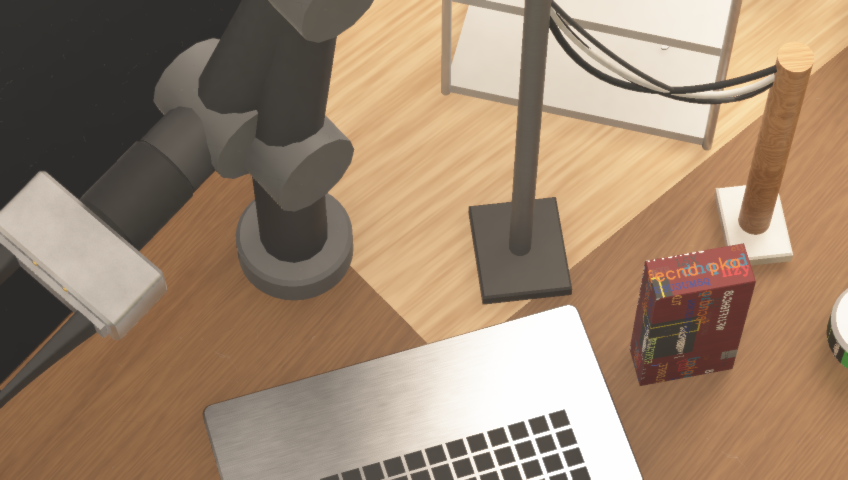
Euclidean pixel x=39, y=396–the box near x=691, y=313 - 58 centimetres
pixel x=615, y=244 distance from viewpoint - 211 centimetres
distance from camera to the box near x=691, y=313 - 193 centimetres
